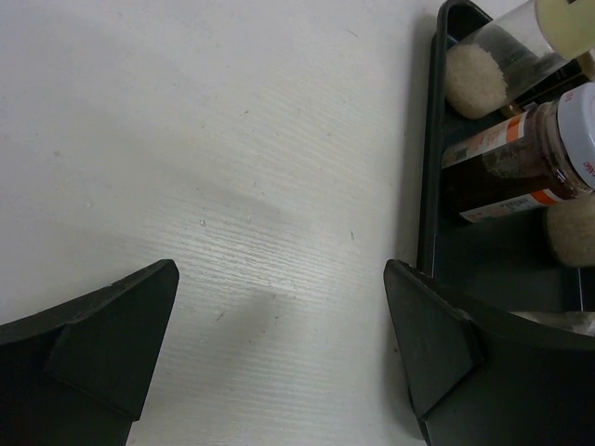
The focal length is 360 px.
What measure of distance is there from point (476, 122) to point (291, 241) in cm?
21.7

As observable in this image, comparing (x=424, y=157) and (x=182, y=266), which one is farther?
(x=424, y=157)

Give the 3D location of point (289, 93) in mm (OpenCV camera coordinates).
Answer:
(-1, -81, 218)

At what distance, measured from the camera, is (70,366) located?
79 millimetres

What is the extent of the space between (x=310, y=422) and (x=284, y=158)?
140 mm

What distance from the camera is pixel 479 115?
295 mm

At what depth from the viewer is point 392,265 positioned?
0.140 m

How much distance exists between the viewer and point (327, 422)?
185mm

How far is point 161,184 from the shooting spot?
0.170 meters

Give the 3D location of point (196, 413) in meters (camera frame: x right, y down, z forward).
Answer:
(-0.041, 0.081, 0.156)

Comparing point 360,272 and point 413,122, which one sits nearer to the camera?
point 360,272

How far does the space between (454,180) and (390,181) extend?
0.048 m

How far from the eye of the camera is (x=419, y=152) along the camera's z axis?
265 mm

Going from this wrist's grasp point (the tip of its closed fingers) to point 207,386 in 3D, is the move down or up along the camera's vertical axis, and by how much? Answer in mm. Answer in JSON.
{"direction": "down", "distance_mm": 54}

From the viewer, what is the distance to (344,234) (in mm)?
215

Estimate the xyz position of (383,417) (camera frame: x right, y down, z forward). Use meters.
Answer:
(0.052, 0.106, 0.202)

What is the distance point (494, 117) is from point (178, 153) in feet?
0.941

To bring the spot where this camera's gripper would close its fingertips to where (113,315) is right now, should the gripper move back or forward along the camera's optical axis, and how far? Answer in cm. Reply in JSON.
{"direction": "back", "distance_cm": 5.1}

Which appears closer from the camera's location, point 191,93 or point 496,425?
point 496,425

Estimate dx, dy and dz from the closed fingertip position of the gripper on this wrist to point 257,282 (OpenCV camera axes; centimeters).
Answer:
(-1.2, 1.1, 3.3)

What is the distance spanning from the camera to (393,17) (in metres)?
0.285

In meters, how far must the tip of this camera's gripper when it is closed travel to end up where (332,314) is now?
0.065

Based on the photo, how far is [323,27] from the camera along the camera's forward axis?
245mm

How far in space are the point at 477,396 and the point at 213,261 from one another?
0.126 meters

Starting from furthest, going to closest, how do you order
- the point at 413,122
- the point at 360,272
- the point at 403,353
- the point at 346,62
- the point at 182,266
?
the point at 413,122 → the point at 346,62 → the point at 360,272 → the point at 182,266 → the point at 403,353

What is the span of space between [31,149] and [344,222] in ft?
0.519

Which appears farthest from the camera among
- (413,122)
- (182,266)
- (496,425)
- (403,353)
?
(413,122)
